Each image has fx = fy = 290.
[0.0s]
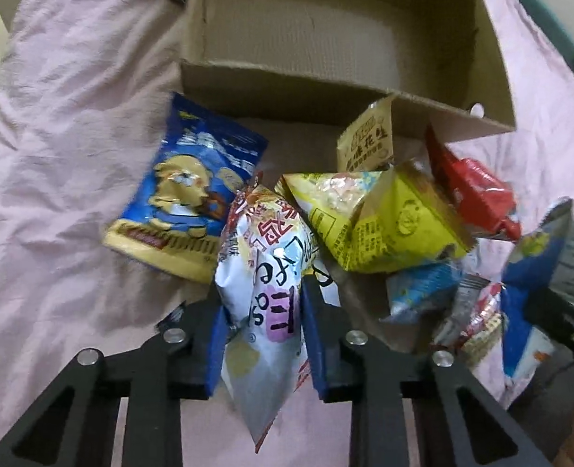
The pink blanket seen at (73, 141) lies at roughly 16.9 centimetres from the camera.
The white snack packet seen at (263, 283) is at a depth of 10.5 centimetres.
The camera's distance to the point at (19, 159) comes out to 14.6 centimetres.
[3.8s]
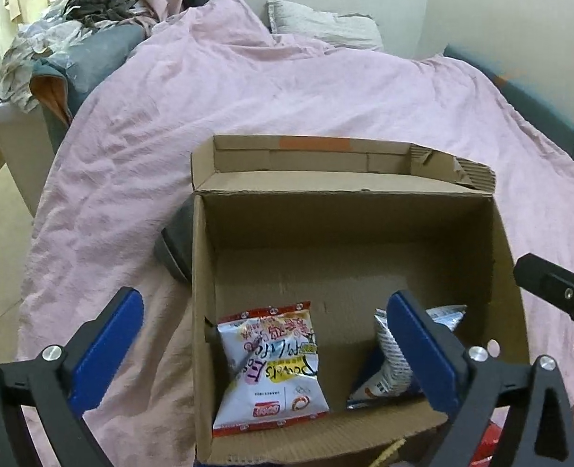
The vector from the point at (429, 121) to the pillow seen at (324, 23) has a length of 96.3 centimetres.
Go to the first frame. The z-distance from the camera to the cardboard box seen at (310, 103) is 18.3 centimetres.
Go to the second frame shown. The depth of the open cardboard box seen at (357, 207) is 23.2 centimetres.
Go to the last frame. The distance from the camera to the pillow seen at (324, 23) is 119.6 centimetres.
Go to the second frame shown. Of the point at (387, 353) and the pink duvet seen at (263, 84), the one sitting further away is the pink duvet seen at (263, 84).
